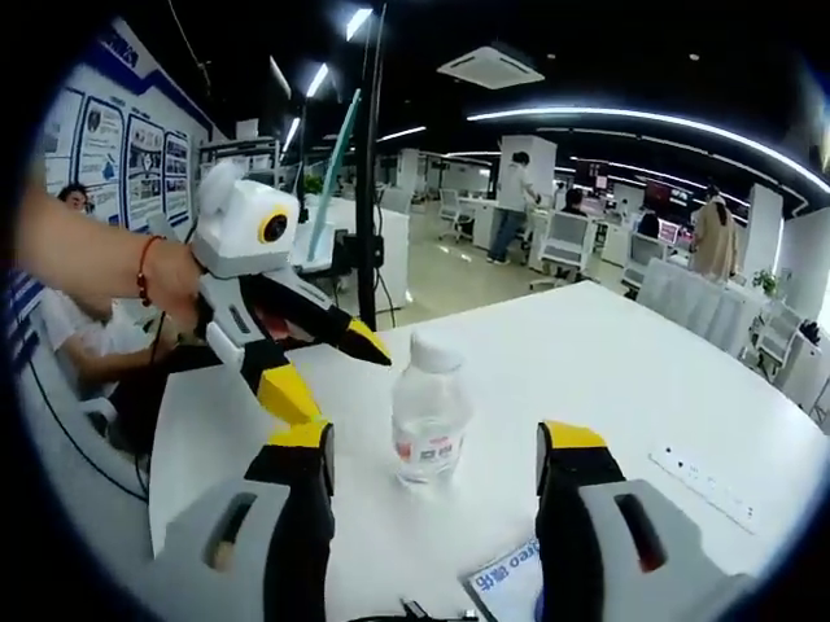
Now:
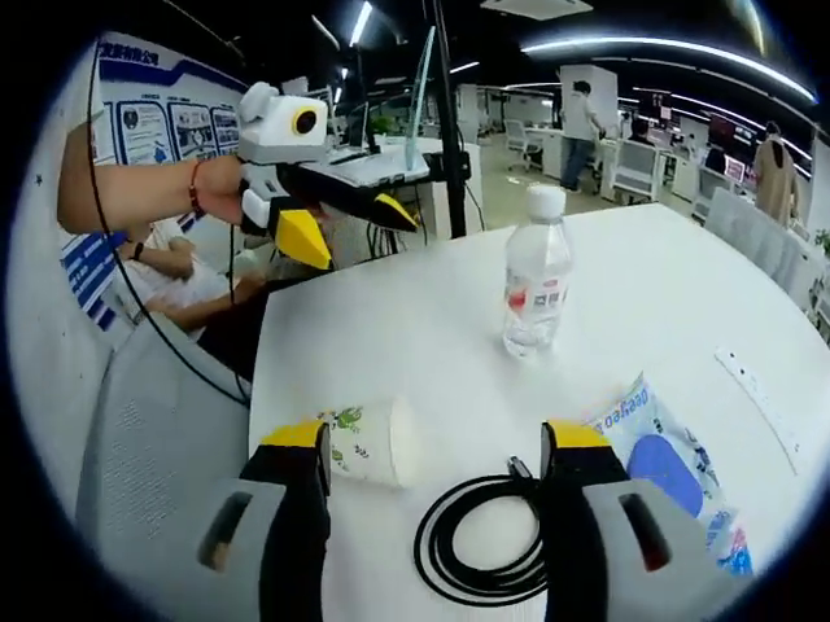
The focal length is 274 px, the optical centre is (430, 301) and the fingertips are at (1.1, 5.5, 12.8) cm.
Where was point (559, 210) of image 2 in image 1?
[454, 361]
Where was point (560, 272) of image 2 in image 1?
[452, 429]
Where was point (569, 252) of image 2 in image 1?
[465, 403]
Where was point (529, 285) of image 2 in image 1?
[414, 441]
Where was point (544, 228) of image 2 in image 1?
[435, 378]
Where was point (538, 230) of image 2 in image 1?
[429, 379]
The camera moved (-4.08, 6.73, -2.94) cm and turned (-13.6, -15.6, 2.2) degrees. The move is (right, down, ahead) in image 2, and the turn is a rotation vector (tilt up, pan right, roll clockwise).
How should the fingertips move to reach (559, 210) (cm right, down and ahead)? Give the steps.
Match in image 1: (454, 361)
Lens distortion: too large to triangulate
Estimated depth: about 18.3 cm
Right of the camera: about 9.8 cm
Down from the camera: about -6.9 cm
Offset = (right, down, depth) - fingertips = (9.8, -6.9, 18.3) - (1.1, 5.5, 12.8) = (8.7, -12.4, 5.5) cm
Between the fingers? no
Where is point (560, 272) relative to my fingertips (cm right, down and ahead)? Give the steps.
Match in image 1: (452, 429)
Lens distortion: too large to triangulate
Estimated depth: about 20.6 cm
Right of the camera: about 10.7 cm
Down from the camera: about -2.4 cm
Offset = (right, down, depth) - fingertips = (10.7, -2.4, 20.6) - (1.1, 5.5, 12.8) = (9.6, -7.9, 7.8) cm
Between the fingers? no
